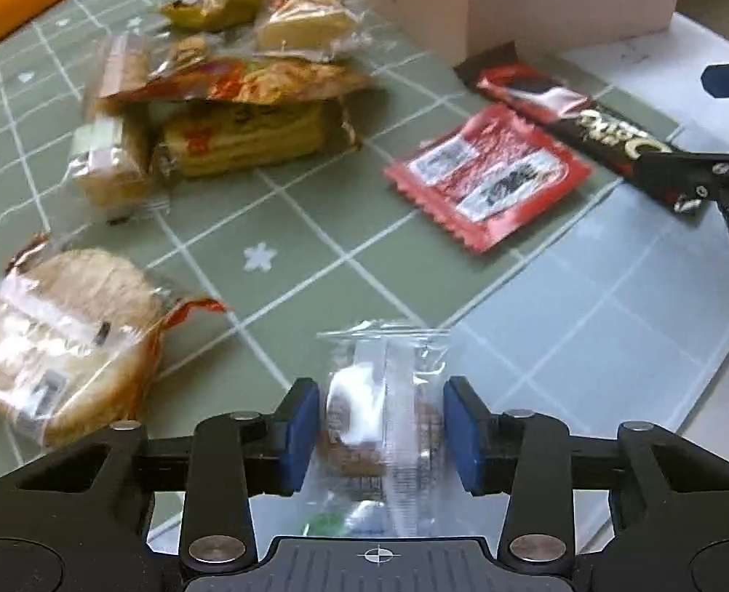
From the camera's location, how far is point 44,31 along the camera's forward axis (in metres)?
0.400

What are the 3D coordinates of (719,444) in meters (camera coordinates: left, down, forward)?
(-0.122, 0.053, 0.155)

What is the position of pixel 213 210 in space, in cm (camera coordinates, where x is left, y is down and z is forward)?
(6.7, -3.7, 23.3)

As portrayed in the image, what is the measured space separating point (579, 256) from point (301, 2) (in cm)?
20.5

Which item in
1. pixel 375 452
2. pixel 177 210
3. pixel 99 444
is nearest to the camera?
pixel 99 444

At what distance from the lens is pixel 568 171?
22.7 centimetres

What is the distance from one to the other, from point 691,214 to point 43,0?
0.590 metres

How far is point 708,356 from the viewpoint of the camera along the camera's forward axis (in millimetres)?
175

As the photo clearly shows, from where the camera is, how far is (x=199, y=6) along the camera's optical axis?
318mm

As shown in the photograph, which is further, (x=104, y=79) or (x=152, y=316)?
(x=104, y=79)

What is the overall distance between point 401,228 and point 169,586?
0.596 ft

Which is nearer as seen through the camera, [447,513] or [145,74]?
[447,513]

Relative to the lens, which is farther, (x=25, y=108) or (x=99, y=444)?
(x=25, y=108)

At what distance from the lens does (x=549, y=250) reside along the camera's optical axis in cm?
21.0

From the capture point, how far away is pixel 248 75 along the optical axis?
0.776 ft

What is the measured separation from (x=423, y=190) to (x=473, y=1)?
0.117 m

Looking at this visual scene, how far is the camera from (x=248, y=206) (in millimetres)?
234

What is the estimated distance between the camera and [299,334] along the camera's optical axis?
194mm

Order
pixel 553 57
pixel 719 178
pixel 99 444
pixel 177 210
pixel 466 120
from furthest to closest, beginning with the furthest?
1. pixel 553 57
2. pixel 466 120
3. pixel 177 210
4. pixel 719 178
5. pixel 99 444

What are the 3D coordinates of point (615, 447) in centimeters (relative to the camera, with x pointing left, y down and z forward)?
(-4.6, 2.8, 9.0)

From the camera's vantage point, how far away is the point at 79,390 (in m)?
0.160

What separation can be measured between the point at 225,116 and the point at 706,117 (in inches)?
10.65

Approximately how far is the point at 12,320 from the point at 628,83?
0.341 meters
